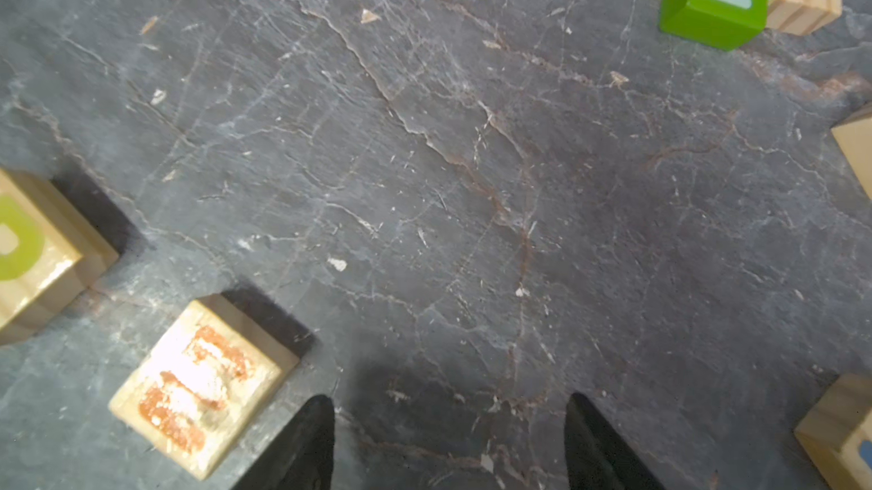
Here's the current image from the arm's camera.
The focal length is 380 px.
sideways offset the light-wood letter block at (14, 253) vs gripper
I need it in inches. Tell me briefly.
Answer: 4.2 in to the left, roughly.
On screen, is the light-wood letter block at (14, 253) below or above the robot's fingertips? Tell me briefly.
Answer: In the camera image, the light-wood letter block at (14, 253) is above the robot's fingertips.
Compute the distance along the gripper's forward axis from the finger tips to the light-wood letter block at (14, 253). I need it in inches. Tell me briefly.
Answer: 0.5 in from the fingertips.
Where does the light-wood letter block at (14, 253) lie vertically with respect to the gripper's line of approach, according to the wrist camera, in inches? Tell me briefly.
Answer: A correction of 1.5 in up.
